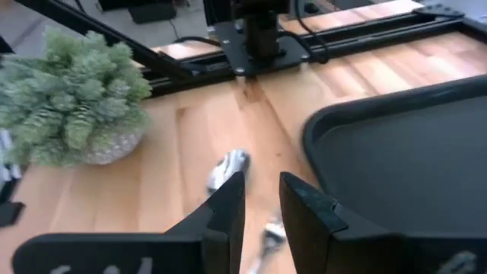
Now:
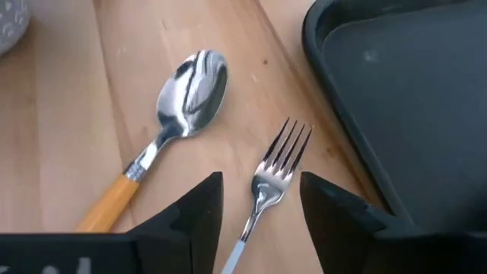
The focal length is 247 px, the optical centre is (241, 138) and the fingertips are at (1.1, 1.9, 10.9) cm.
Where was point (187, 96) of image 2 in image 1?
[225, 177]
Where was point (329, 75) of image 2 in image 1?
[316, 163]
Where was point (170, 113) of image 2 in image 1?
[213, 187]
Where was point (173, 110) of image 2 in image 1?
[214, 185]
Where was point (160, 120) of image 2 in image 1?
[208, 191]
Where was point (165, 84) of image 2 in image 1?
[212, 170]
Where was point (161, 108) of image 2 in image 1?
[208, 184]
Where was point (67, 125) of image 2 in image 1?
[155, 194]
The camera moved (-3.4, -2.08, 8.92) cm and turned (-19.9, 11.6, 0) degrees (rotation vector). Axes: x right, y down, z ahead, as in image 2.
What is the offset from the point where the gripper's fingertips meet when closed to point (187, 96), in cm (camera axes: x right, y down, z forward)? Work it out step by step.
Match in image 1: (225, 177)
Lens distortion: small, but the shift is too small to rely on once the turn is undone
Depth by eye ≈ 15.1 cm
Right of the camera = (x - centre x) · depth / focal length = (187 - 241) · 15.1 / 247 = -3.3 cm
Down from the camera = (y - centre y) · depth / focal length = (96 - 138) · 15.1 / 247 = -2.6 cm
Offset = (right, down, depth) - fingertips = (-3.3, -2.6, 15.1) - (1.1, 1.9, 10.9) = (-4.4, -4.5, 4.2) cm
If I closed now, would that point be between the fingertips? no
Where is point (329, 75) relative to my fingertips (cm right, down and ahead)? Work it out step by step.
Match in image 1: (316, 163)
Lens distortion: small
Corrected for the turn = (316, 163) rotated by (19.9, -11.6, 0) degrees = (265, 76)
Shift in x = 265 - 329 = -64 px
Pixels from centre = 265 - 241 = 24 px
Depth = (focal length · move right - pixels from centre · move ahead) / shift = (247 · (-3.4) - 24 · 8.92) / (-64) = (-839.8 - 214.08) / (-64) = -1053.88 / (-64) = 16.5 cm
Right of the camera = (x - centre x) · depth / focal length = (329 - 241) · 16.5 / 247 = 5.9 cm
Down from the camera = (y - centre y) · depth / focal length = (75 - 138) · 16.5 / 247 = -4.2 cm
Offset = (right, down, depth) - fingertips = (5.9, -4.2, 16.5) - (1.1, 1.9, 10.9) = (4.8, -6.1, 5.6) cm
If I closed now, would that point be between the fingertips? no
